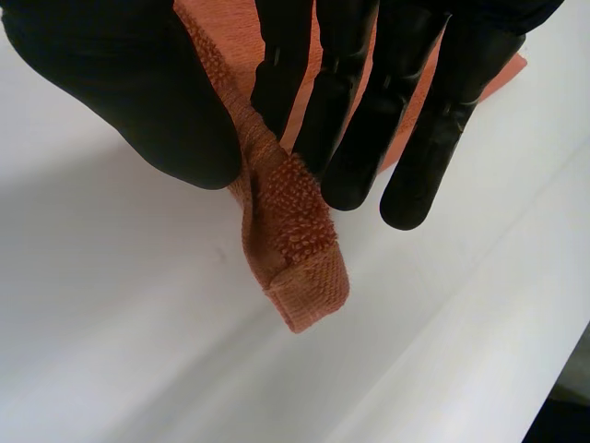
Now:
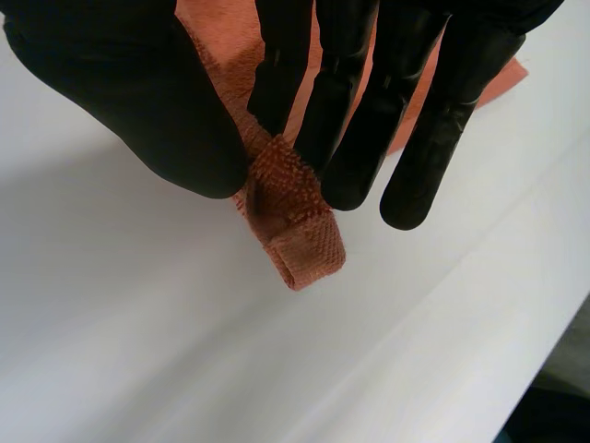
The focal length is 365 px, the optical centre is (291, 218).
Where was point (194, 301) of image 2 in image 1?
[136, 384]
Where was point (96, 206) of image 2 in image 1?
[18, 286]
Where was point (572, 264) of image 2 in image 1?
[569, 294]
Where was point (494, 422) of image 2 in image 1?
out of view
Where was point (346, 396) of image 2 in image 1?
out of view
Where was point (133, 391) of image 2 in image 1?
out of view
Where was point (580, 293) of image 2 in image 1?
[580, 325]
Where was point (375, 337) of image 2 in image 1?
[348, 402]
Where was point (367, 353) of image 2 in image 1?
[339, 422]
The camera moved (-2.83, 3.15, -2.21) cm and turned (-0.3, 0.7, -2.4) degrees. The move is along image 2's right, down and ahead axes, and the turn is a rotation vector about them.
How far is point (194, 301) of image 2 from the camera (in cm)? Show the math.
Match in image 1: (136, 384)
Lens distortion: small
Corrected for the turn = (136, 384) rotated by (0.3, -0.7, 2.4) degrees = (124, 376)
Shift in y = 376 - 301 = 75 px
Pixels from centre = 376 - 218 = 158 px
Depth = (focal length × move down - pixels from centre × move ahead) / shift = (365 × 3.15 - 158 × (-2.21)) / 75 = (1149.75 - (-349.18)) / 75 = 1498.93 / 75 = 20.0 cm
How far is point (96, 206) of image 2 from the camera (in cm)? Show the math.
Match in image 1: (18, 286)
Lens distortion: small
Corrected for the turn = (18, 286) rotated by (0.3, -0.7, 2.4) degrees = (9, 273)
Shift in x = 9 - 96 = -87 px
Pixels from centre = 9 - 291 = -282 px
Depth = (focal length × move right - pixels from centre × move ahead) / shift = (365 × (-2.83) - (-282) × (-2.21)) / (-87) = (-1032.95 - 623.22) / (-87) = -1656.17 / (-87) = 19.0 cm
